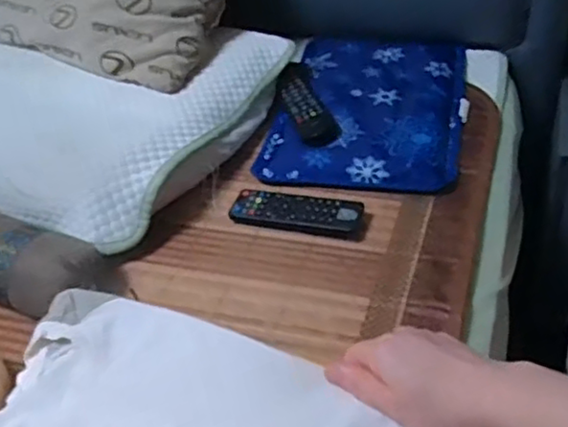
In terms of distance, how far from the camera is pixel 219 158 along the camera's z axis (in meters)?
0.811

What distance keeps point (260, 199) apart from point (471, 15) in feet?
1.551

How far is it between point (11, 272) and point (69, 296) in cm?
16.5

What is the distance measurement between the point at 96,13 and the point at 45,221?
307 millimetres

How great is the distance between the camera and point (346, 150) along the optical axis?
824 mm

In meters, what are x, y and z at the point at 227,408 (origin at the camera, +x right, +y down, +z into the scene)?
(-0.036, 0.125, 0.445)

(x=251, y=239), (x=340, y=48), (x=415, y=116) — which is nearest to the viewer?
(x=251, y=239)

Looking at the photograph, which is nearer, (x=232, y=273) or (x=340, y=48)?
(x=232, y=273)

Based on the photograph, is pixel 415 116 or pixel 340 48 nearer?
pixel 415 116

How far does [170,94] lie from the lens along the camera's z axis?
2.898 feet

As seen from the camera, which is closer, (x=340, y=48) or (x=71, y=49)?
(x=71, y=49)

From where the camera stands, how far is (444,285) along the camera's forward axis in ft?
2.163

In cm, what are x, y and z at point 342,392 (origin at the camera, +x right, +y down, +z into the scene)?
(4.1, 12.2, 46.5)

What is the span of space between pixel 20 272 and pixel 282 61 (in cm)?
46.1

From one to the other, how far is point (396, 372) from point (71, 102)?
0.599 meters

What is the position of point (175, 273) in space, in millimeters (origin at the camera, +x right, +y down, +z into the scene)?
(-114, 64, 735)

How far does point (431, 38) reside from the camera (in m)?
1.043

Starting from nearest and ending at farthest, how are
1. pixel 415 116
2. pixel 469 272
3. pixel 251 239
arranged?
pixel 469 272, pixel 251 239, pixel 415 116

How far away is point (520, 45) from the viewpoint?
994 millimetres

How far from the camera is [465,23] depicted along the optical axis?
3.307 ft

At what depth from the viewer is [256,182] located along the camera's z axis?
839 mm

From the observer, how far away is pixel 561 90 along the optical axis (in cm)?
100.8

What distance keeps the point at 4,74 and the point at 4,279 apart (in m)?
0.386
